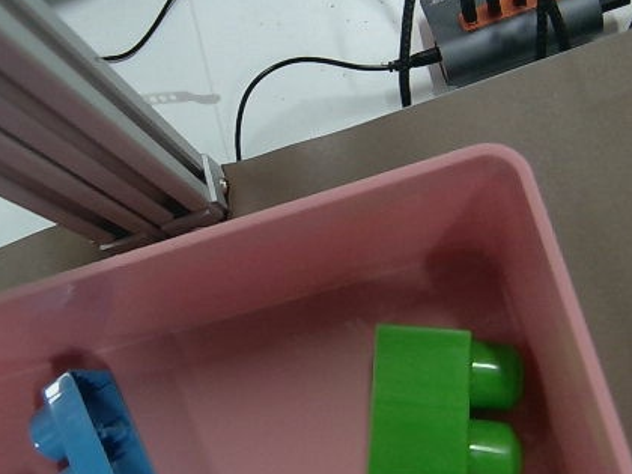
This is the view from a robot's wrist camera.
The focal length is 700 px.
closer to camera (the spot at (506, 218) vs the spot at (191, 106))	spot at (506, 218)
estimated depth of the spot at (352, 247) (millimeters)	285
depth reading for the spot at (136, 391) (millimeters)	341
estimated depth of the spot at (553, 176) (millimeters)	322
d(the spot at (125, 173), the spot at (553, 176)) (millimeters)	189
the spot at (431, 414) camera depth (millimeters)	281
